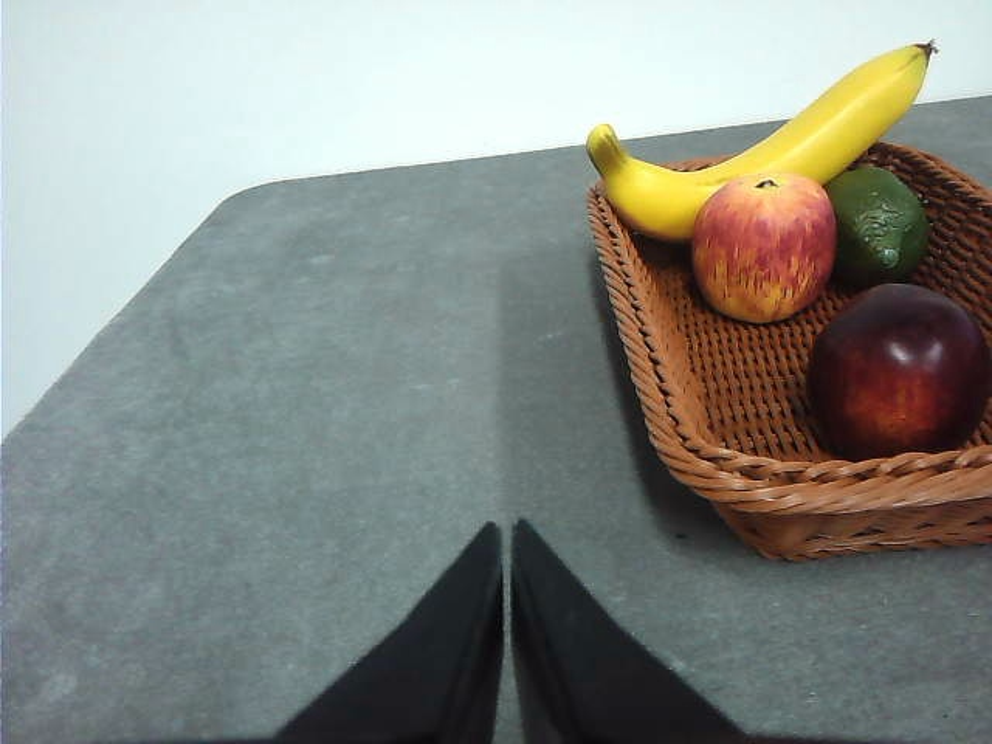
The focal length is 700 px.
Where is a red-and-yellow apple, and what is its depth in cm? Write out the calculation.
Pixel: (763, 245)
Edges: (763, 175), (763, 323)
Size in pixels = 323 - 175 = 148 px
True size ~ 7.3 cm
Distance from the camera = focal length * true size / size in pixels = 700 * 7.3 / 148 = 34.5 cm
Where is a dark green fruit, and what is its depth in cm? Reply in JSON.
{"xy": [878, 222], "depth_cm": 35.1}
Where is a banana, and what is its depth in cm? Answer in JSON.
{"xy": [760, 148], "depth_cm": 39.8}
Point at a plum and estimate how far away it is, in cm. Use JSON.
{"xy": [899, 372], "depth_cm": 24.6}
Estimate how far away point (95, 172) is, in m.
0.699
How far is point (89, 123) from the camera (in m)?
0.674
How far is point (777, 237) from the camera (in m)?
0.330
